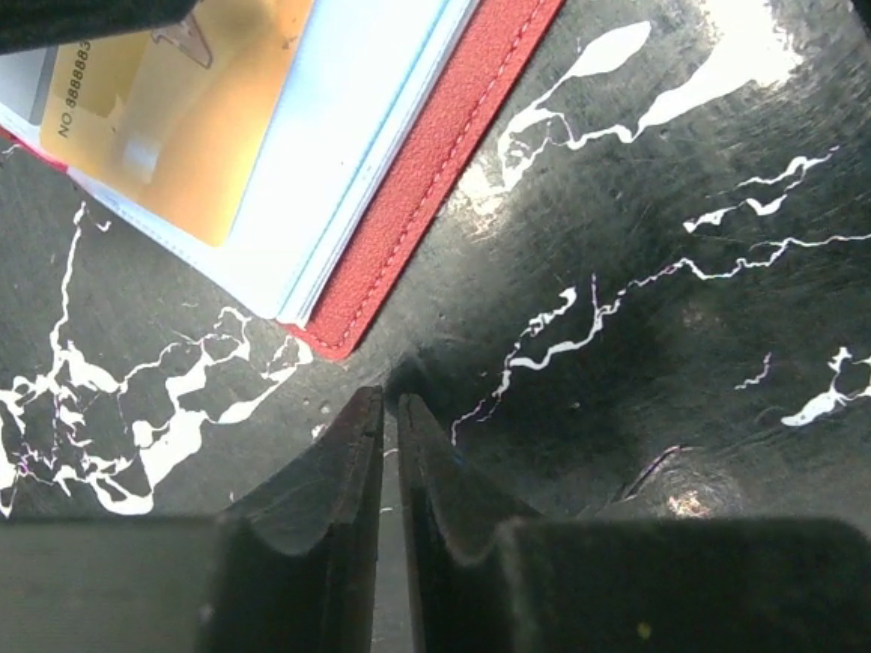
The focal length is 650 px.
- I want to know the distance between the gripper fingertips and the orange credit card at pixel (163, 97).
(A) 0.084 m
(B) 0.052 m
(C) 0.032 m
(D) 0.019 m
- A
